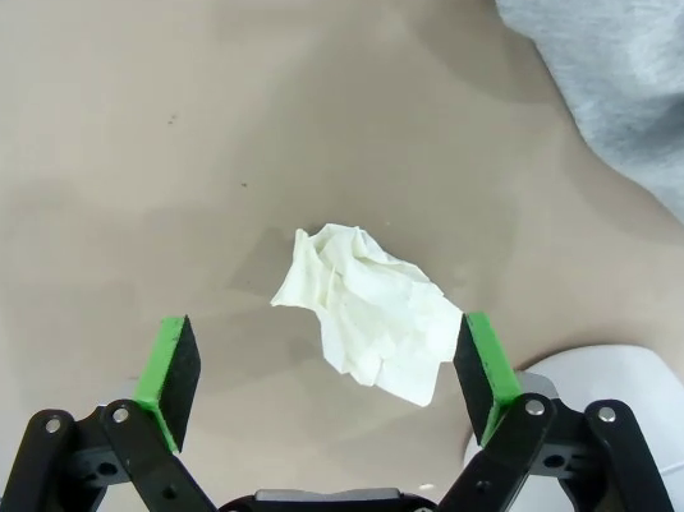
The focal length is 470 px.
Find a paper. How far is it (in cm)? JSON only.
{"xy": [390, 326], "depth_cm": 18.0}
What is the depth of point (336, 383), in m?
0.218
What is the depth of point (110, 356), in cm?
20.2
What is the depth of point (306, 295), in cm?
18.2
